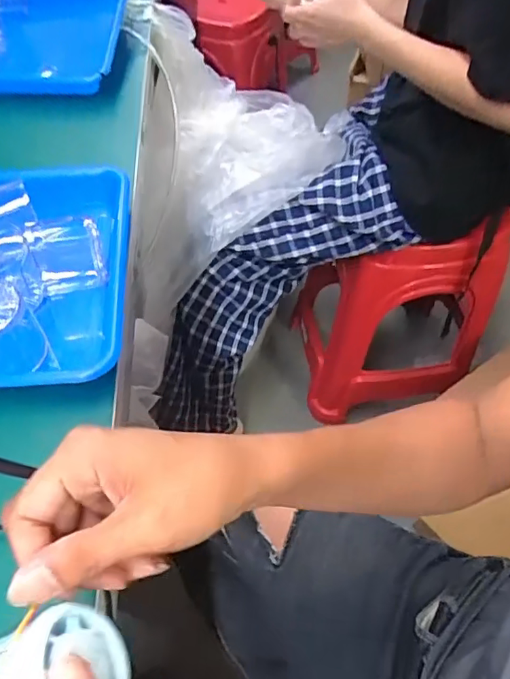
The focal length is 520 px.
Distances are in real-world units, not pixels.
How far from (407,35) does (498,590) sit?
2.035 ft

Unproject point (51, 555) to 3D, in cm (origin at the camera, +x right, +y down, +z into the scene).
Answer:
(-9.2, 9.7, 21.6)

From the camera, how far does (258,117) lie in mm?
881

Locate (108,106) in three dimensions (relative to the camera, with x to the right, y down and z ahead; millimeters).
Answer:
(-179, -278, 660)

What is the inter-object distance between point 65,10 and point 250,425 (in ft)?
3.23

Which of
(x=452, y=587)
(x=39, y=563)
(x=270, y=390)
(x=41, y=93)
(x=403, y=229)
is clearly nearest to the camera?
(x=39, y=563)

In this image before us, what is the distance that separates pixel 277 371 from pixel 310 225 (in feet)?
1.93

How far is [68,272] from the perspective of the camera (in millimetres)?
468

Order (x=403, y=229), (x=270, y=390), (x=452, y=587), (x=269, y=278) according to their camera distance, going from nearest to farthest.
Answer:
(x=452, y=587) → (x=403, y=229) → (x=269, y=278) → (x=270, y=390)

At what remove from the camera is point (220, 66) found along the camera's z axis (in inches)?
64.34

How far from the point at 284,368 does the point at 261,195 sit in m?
0.62

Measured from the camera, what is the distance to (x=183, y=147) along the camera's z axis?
822mm

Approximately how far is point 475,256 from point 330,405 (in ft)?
1.41

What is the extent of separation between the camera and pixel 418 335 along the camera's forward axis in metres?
1.39

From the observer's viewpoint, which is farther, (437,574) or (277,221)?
(277,221)

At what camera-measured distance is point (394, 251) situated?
87.8 centimetres

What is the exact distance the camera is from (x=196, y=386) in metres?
1.01

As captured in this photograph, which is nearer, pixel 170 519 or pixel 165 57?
pixel 170 519

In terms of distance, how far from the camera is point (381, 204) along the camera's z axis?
0.84 metres

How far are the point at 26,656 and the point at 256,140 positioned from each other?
0.82m

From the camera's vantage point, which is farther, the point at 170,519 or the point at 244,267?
the point at 244,267

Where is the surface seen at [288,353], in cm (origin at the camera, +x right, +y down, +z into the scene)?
(8.5, 4.2, 136.6)

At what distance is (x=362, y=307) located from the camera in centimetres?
99.0
